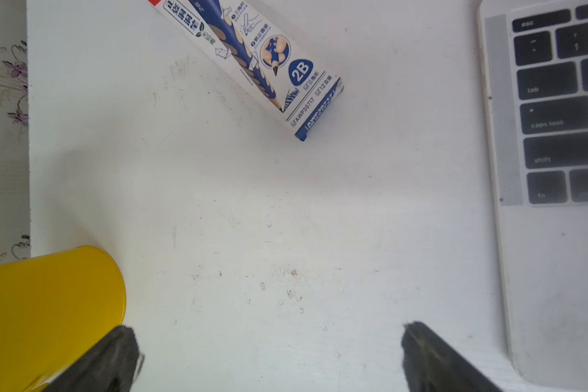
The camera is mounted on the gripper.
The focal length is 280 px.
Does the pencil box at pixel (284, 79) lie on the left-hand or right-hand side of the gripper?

right

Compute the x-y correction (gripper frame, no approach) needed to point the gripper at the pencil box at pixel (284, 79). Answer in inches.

right by 0.4 in, then up by 2.2 in

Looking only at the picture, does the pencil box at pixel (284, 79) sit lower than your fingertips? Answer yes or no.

no

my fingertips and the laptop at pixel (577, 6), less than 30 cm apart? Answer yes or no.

yes

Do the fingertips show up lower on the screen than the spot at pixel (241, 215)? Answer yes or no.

yes

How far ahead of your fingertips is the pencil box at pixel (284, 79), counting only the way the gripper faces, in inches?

about 5.7 in

